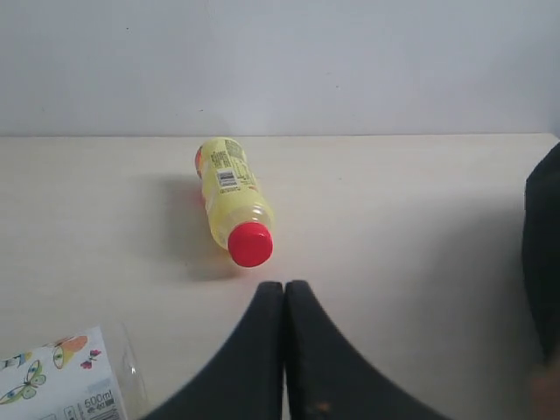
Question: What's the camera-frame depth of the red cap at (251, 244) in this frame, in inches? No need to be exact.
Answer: The red cap at (251, 244) sits about 15in away.

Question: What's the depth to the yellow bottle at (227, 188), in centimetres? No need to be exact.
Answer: Roughly 42cm.

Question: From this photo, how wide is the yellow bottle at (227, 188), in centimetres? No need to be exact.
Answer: Looks like 6cm.

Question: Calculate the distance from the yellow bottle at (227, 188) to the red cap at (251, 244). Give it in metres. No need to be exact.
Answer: approx 0.07m

